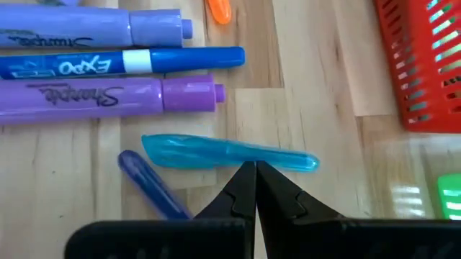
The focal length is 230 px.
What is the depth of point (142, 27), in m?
0.111
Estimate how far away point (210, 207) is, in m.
0.064
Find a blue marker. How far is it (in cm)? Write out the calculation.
Pixel: (154, 60)
Opposite edges: (122, 51), (123, 73)
Size in pixels = sqrt((123 - 122)^2 + (73 - 51)^2) = 22 px
Actual size ≈ 1.0 cm
Depth = focal length * actual size / size in pixels = 230 * 1.0 / 22 = 10.5 cm
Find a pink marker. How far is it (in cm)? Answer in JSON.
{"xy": [37, 101], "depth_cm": 9.9}
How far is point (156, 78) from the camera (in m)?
0.122
